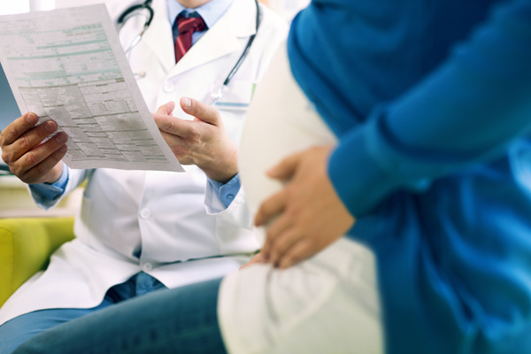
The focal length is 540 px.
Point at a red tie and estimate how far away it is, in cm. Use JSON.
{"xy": [187, 34], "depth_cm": 94.9}
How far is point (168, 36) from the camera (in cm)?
94.5
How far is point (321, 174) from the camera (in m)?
0.47
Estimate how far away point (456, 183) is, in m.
0.48
